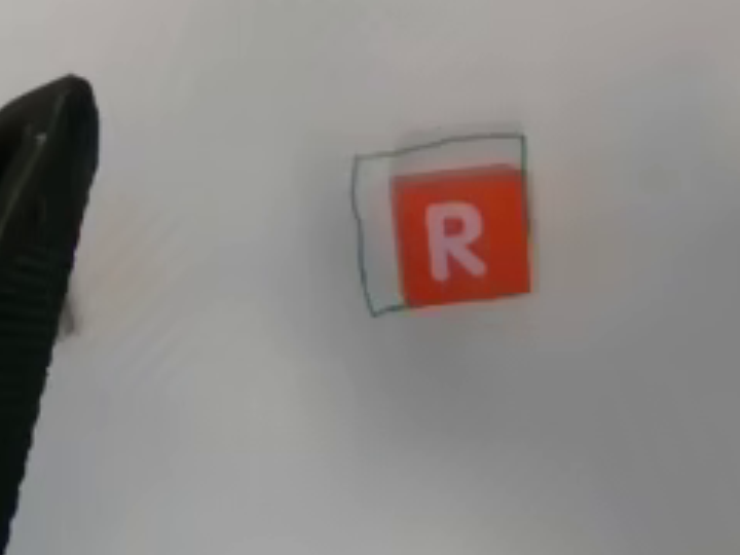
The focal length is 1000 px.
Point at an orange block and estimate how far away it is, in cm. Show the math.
Location: (464, 205)
Edge pixels: (456, 169), (471, 301)
Span in pixels = sqrt((471 - 456)**2 + (301 - 169)**2) = 133 px
Physical span ~ 3.1 cm
Depth = focal length * physical span / span in pixels = 1000 * 3.1 / 133 = 23.3 cm
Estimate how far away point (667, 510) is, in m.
0.257
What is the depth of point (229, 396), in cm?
24.4
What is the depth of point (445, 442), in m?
0.250
